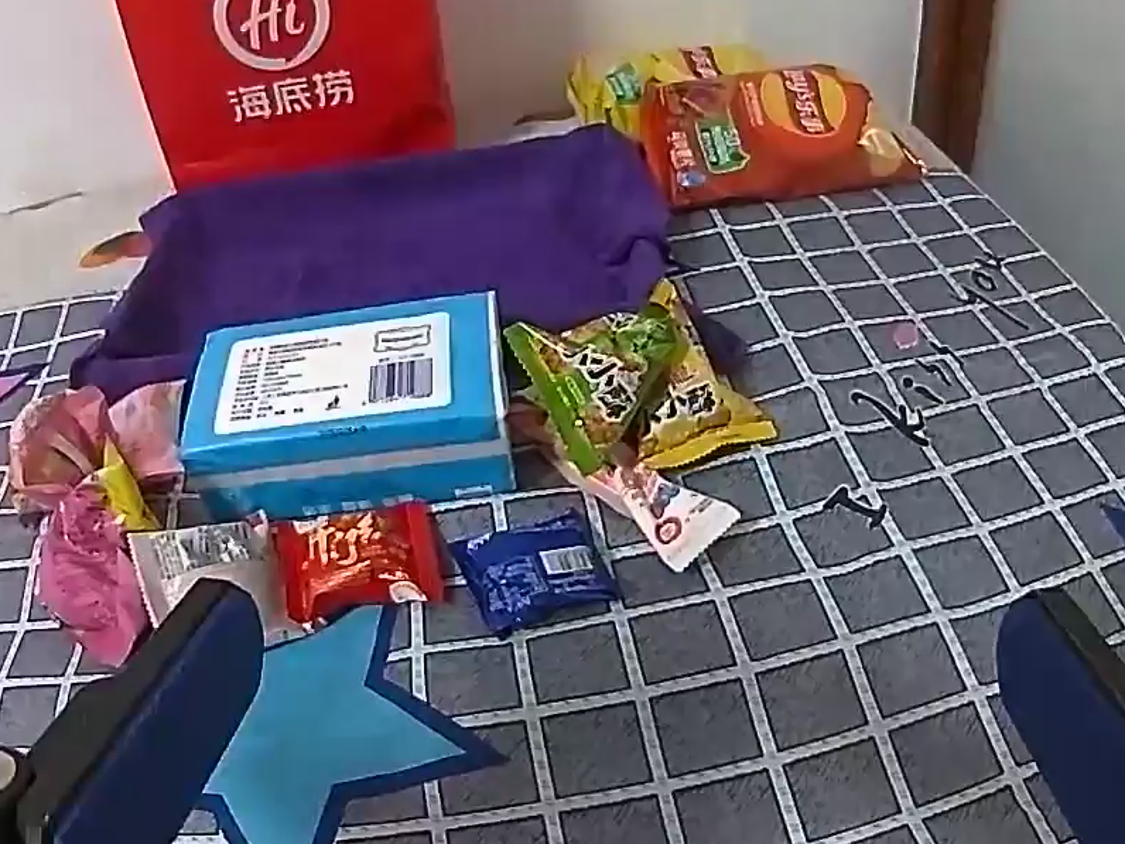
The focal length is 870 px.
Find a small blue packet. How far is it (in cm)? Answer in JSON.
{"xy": [539, 569], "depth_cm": 35.6}
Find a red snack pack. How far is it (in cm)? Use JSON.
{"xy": [758, 135], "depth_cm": 59.1}
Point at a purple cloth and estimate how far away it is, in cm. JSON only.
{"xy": [546, 225], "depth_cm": 57.7}
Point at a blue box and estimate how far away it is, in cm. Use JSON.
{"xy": [342, 409], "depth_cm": 37.4}
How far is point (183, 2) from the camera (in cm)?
51.4
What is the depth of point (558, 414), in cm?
38.2
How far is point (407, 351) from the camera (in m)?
0.399
